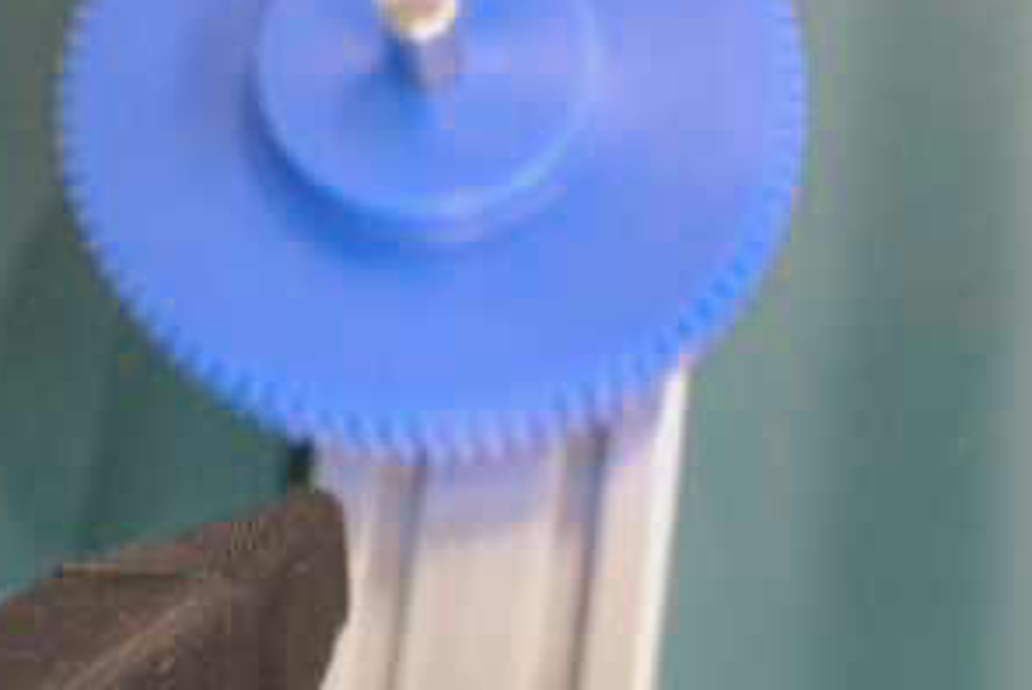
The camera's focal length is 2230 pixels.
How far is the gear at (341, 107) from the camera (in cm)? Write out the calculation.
Actual size: about 11.8 cm
Edge pixels: (63, 68), (797, 173)
Size in the image = sqrt((797 - 63)^2 + (173 - 68)^2) = 741 px
Distance = focal length * actual size / size in the image = 2230 * 11.8 / 741 = 35.5 cm
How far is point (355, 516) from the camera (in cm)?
36.2
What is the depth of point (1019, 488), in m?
0.40
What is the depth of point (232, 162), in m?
0.35
